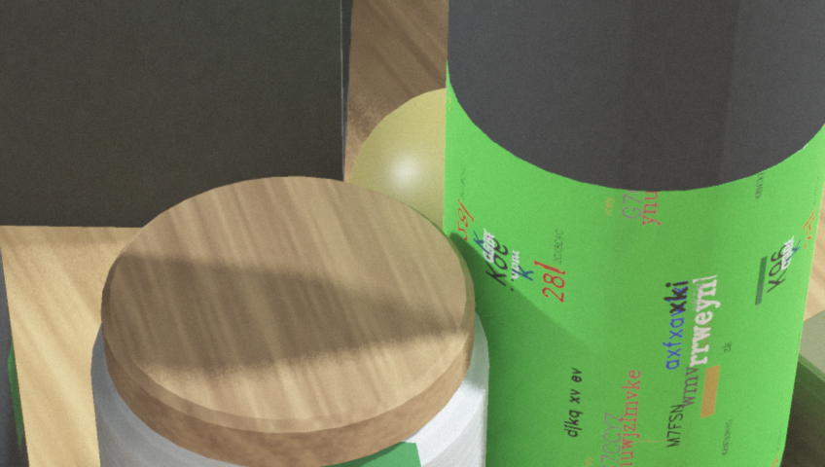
**What is the depth value of the jar @ (290,336)? Round it. Spell it out.**
Twenty-two inches.

**depth from camera for point (404,139)
Round it. Spell it out.**
Twenty-eight inches.

**What's the camera depth reading for point (416,185)? Round it. Spell it out.**
Twenty-seven inches.

**Point (627,287) nearer to the lens than point (75,141)? Return a boolean.**
True

**I want to know how far point (605,369) is from the camera. Round it. Spell it out.**
Twenty-three inches.

**How far into the scene is point (157,151), counting from the camera? Round it. Spell it out.**
Twenty-nine inches.

**please estimate depth for point (256,100)
Round it. Spell it out.**
Twenty-nine inches.

